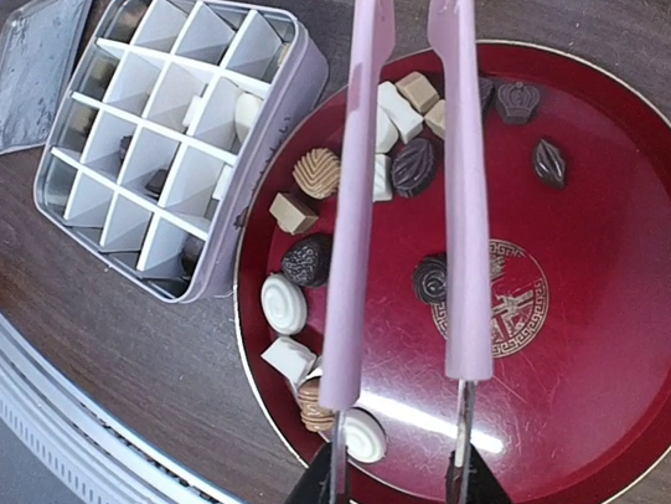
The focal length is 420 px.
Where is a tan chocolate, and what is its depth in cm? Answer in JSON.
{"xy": [416, 88], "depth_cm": 23.2}
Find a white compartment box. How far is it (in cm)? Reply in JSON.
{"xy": [149, 174], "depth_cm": 25.3}
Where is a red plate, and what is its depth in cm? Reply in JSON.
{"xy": [612, 267], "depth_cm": 23.1}
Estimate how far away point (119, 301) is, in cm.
28.6
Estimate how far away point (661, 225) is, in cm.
22.7
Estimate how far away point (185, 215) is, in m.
0.239
